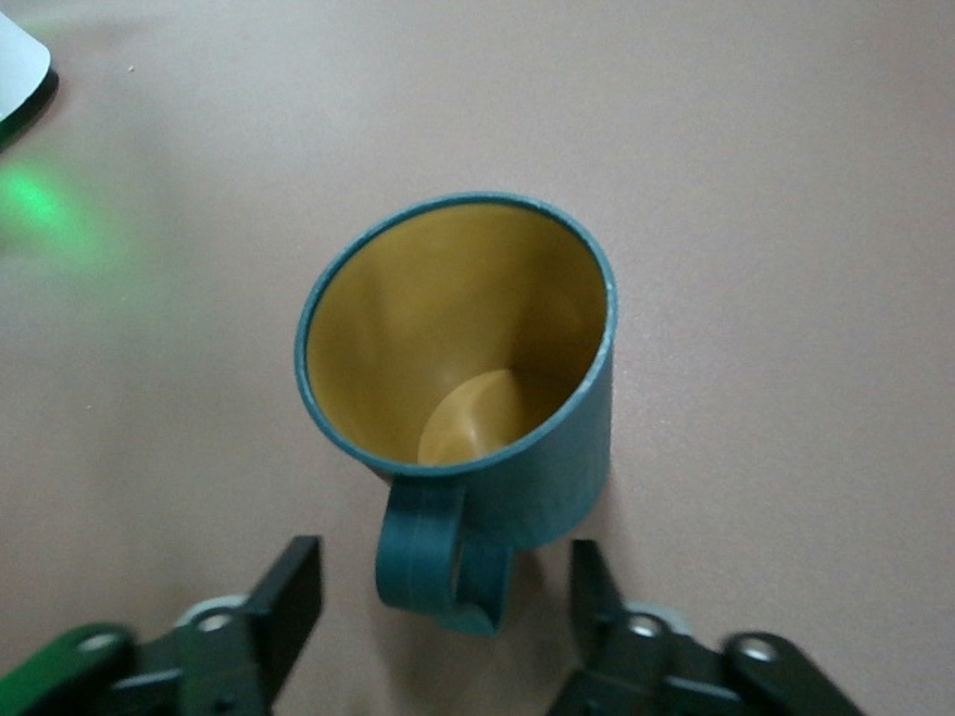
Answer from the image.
Prompt: Considering only up and down in the image, which one takes the gripper away from the cup at x=455, y=366?
[a] up
[b] down
Response: b

Prompt: With respect to the picture, does the cup at x=455, y=366 head down or up to reach the loop handle at x=440, y=567?
[a] up
[b] down
Response: b

Prompt: With the cup at x=455, y=366 as the destination, does the loop handle at x=440, y=567 travel closer to the camera or farther from the camera?
[a] closer
[b] farther
Response: b

